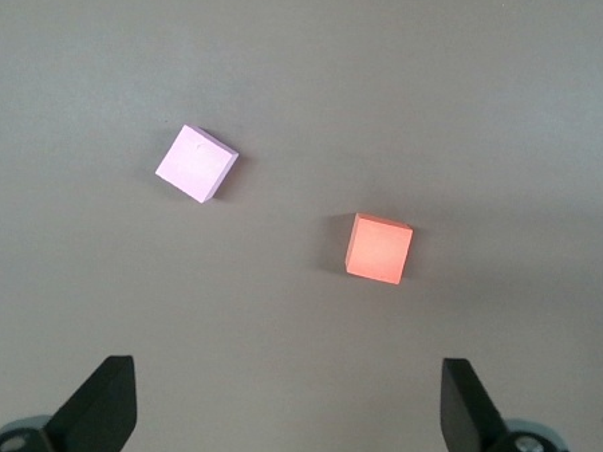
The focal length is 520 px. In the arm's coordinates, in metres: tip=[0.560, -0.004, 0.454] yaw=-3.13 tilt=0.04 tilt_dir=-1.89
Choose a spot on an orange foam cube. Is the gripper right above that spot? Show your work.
Orange foam cube: at (379, 240)
Where the gripper would land: (307, 226)
Error right in the image ≈ 0.080 m
Error up in the image ≈ -0.010 m
Image right, in the arm's axes = (cos(yaw), sin(yaw)) = (cos(-3.13), sin(-3.13)) = (-1.000, -0.012)
Image up, in the arm's axes = (-sin(yaw), cos(yaw)) = (0.012, -1.000)
Move = error right * image right + error up * image up = 0.080 * (-1.000, -0.012) + (-0.010) * (0.012, -1.000) = (-0.080, 0.009) m
Goal = tip + move = (0.560, -0.004) + (-0.080, 0.009) = (0.480, 0.005) m
Distance to move = sqrt((-0.080)^2 + 0.009^2) = 0.081 m
Lined up (within 0.02 m)? 0.081 >= 0.02, so no
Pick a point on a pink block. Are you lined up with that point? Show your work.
Pink block: at (196, 165)
Where the gripper would land: (307, 226)
Error right in the image ≈ -0.116 m
Error up in the image ≈ 0.075 m
Image right, in the arm's axes = (cos(yaw), sin(yaw)) = (cos(-3.13), sin(-3.13)) = (-1.000, -0.012)
Image up, in the arm's axes = (-sin(yaw), cos(yaw)) = (0.012, -1.000)
Move = error right * image right + error up * image up = -0.116 * (-1.000, -0.012) + 0.075 * (0.012, -1.000) = (0.117, -0.074) m
Goal = tip + move = (0.560, -0.004) + (0.117, -0.074) = (0.677, -0.078) m
Distance to move = sqrt(0.117^2 + (-0.074)^2) = 0.138 m
Lined up (within 0.02 m)? 0.138 >= 0.02, so no
